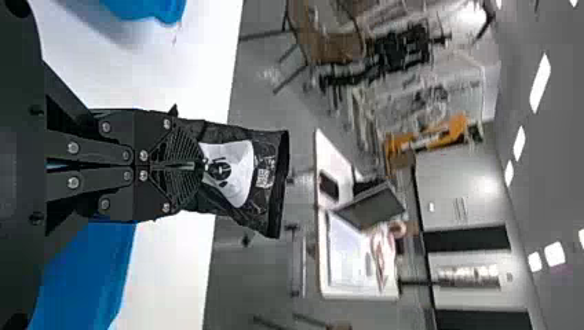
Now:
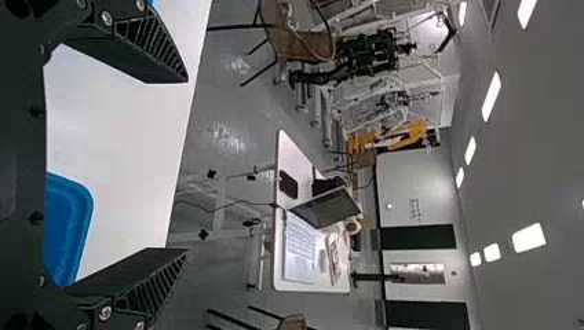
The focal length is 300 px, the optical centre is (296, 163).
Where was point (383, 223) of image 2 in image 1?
[426, 226]
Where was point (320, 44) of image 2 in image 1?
[350, 43]
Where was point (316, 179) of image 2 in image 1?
[355, 181]
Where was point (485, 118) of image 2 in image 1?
[534, 108]
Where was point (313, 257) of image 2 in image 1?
[359, 261]
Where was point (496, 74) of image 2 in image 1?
[544, 58]
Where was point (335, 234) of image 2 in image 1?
[379, 237]
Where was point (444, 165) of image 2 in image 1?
[490, 162]
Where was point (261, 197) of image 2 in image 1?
[300, 201]
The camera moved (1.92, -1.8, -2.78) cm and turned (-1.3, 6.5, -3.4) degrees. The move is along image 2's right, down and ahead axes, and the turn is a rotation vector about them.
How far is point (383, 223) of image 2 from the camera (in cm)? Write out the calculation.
In image 1: (426, 226)
Lens distortion: small
Corrected for the turn = (426, 226) rotated by (1.3, -6.5, 3.4) degrees = (383, 223)
Disparity in x = 383 - 383 = 0 px, too small to triangulate
Depth: about 937.4 cm
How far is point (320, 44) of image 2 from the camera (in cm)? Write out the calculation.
In image 1: (350, 43)
Lens distortion: small
Corrected for the turn = (350, 43) rotated by (1.3, -6.5, 3.4) degrees = (323, 39)
Disparity in y = 39 - 44 = -5 px, too small to triangulate
Depth: about 216.8 cm
